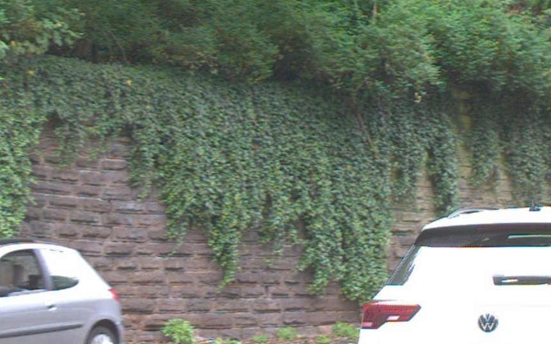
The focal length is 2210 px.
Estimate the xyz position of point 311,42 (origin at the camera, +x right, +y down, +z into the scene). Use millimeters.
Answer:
(511, -1826, 31513)

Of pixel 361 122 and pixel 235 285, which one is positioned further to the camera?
pixel 361 122

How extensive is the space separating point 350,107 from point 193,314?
4.51m

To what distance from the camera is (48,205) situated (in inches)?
1072

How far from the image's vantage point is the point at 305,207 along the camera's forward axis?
3066cm

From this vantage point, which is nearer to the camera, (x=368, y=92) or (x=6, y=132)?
(x=6, y=132)

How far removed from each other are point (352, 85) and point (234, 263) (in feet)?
12.6

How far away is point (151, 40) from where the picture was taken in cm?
2962

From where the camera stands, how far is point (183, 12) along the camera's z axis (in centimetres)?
3164

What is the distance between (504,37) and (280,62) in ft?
16.2

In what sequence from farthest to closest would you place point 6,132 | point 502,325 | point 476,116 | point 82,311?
1. point 476,116
2. point 6,132
3. point 82,311
4. point 502,325

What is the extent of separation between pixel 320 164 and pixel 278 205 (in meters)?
1.03

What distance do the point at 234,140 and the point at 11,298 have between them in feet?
30.2

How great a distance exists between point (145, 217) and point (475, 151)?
7267 mm

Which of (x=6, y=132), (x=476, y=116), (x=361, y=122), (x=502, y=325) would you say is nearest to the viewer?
(x=502, y=325)

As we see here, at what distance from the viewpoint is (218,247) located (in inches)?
1158

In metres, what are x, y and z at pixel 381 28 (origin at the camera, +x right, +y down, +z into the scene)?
(1.54, -2.06, 32.13)

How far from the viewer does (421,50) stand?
103 ft

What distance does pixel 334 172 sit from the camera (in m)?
31.1

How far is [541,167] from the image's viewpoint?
35.2 meters

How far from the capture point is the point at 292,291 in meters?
30.4

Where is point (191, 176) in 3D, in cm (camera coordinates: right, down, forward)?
(-110, 5, 2900)

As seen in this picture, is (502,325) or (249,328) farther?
(249,328)
